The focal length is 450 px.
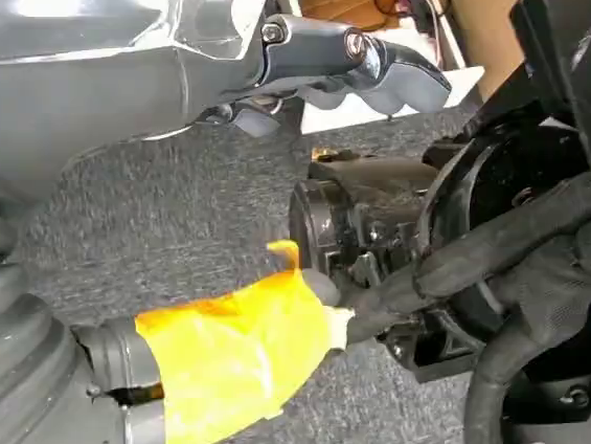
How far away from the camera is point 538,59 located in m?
0.168

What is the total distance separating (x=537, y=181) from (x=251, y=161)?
82.5 cm

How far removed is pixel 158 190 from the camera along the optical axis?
3.154ft

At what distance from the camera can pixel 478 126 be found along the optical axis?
23.2 centimetres

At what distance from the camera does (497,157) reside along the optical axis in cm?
20.9

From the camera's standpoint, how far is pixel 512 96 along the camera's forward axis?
0.657ft

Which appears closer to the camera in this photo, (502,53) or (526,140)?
(526,140)

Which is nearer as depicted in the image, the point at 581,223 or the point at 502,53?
the point at 581,223

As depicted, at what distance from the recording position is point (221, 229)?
3.141 feet

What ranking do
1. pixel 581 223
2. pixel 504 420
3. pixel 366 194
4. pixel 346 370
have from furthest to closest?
pixel 346 370 → pixel 366 194 → pixel 504 420 → pixel 581 223

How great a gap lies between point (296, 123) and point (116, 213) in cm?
43.0

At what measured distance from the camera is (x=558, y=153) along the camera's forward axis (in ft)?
0.701

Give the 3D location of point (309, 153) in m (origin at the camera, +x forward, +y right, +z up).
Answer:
(1.019, 0.033, 0.156)

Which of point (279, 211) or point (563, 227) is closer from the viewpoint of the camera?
point (563, 227)

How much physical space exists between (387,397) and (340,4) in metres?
0.855

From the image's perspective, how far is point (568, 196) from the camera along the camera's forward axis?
14.0 cm

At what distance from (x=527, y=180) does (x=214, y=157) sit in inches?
33.11

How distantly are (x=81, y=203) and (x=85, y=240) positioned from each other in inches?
3.00

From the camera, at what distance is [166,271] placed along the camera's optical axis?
925 mm

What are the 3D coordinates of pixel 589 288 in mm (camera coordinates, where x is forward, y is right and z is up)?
(138, 96, -22)

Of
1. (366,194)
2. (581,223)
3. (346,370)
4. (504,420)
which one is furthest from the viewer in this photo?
(346,370)

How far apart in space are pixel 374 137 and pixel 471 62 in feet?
1.005

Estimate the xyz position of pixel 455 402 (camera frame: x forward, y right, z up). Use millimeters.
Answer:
(919, 337, -380)
